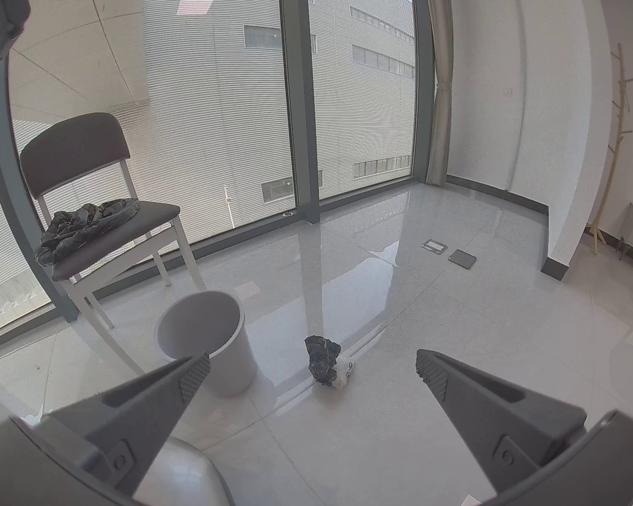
Who's closer to the camera, the spot at pixel (380, 289) or the spot at pixel (214, 165)?
=> spot at pixel (380, 289)
Is the spot at pixel (262, 72) more distant from the camera than 400 mm?
=> yes
For the log: distance between the spot at pixel (214, 165) and the spot at pixel (262, 72) in millimetres? Just the number.
=> 590
Depth to the spot at pixel (415, 222), please. Answer in millimetres. Just the number.
=> 1361
From the camera, how far is the spot at pixel (300, 57) in millimetres? Just the number.
=> 873
which one closer to camera, the spot at pixel (214, 157) or the spot at pixel (252, 177)?
=> spot at pixel (214, 157)
Quick check: how far is the spot at pixel (380, 289) from the spot at pixel (252, 177) in millimetres? Just the number.
=> 920
